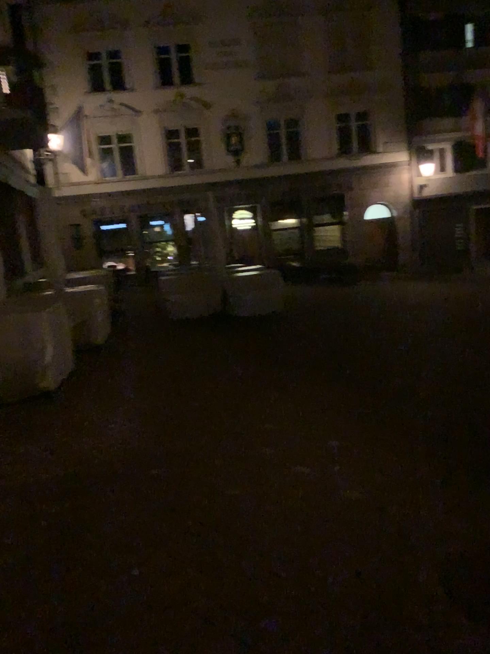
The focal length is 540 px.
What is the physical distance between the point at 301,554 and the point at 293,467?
3.41ft

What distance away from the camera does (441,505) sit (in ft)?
10.4

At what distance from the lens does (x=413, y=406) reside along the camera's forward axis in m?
4.86

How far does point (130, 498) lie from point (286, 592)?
127cm

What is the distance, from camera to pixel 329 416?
15.6 ft

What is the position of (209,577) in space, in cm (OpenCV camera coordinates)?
(-16, 121, 255)

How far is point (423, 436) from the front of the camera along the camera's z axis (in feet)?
13.8

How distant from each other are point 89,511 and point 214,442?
126 centimetres

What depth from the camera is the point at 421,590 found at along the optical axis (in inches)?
95.2

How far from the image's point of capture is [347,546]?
2773 millimetres

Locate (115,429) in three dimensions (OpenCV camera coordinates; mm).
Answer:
(-1077, 912, 4531)

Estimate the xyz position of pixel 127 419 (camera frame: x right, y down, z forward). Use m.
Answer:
(-1.02, 0.87, 4.78)

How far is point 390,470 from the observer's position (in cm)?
366

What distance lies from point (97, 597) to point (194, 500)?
0.94 metres

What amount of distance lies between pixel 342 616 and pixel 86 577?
119 cm

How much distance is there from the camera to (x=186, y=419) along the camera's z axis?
477 centimetres

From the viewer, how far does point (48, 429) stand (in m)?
4.54
